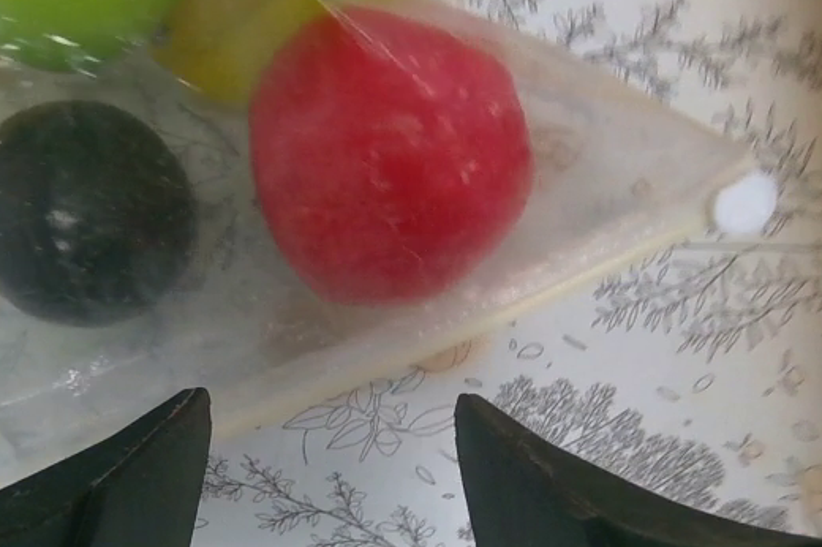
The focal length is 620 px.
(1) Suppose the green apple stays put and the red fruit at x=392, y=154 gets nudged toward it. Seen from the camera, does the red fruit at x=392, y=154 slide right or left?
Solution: left
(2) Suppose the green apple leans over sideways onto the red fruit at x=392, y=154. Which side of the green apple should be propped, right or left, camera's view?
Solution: right
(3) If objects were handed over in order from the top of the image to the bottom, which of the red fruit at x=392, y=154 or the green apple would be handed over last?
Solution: the red fruit
